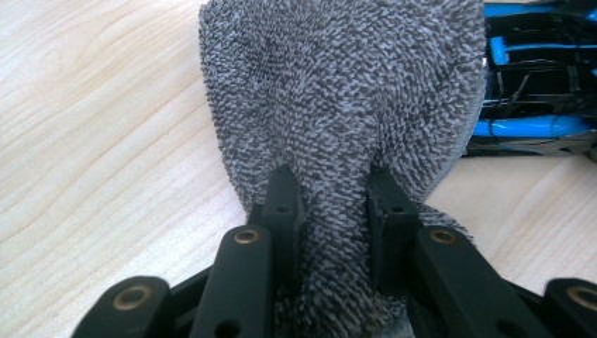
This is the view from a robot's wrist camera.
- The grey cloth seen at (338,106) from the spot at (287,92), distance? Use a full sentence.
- The grey cloth seen at (338,106) and the spot at (287,92) are 1.7 centimetres apart.
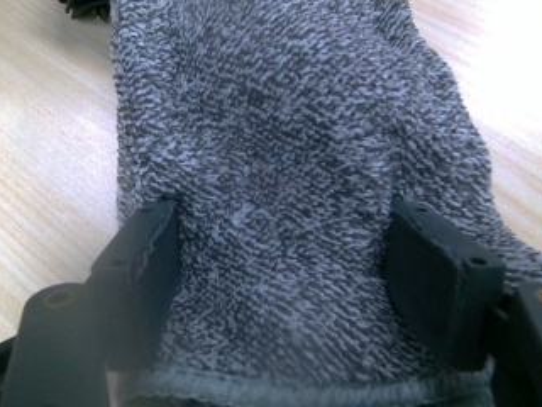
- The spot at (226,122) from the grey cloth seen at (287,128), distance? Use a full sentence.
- The spot at (226,122) and the grey cloth seen at (287,128) are 1.6 centimetres apart.
